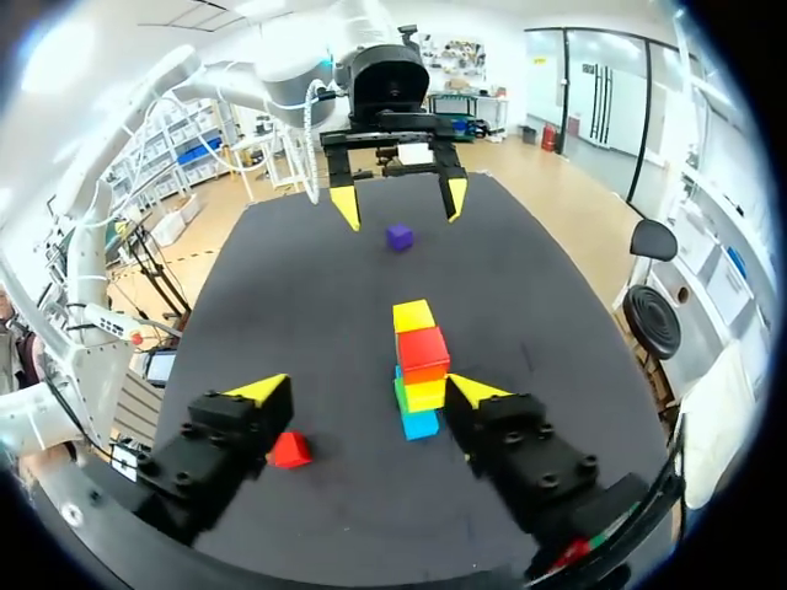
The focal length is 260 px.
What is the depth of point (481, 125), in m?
3.471
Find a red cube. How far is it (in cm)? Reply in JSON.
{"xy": [424, 361], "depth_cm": 15.9}
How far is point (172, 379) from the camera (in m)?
0.279
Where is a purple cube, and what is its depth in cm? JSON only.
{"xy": [400, 234], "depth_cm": 40.9}
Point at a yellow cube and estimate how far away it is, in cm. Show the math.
Pixel: (413, 314)
Edges: (394, 319), (430, 312)
Apparent span = sqrt((430 - 394)^2 + (319 - 312)^2) = 37 px
Real span: about 3.2 cm
Distance = focal length * real span / apparent span = 260 * 3.2 / 37 = 22.5 cm
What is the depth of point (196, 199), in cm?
253.5
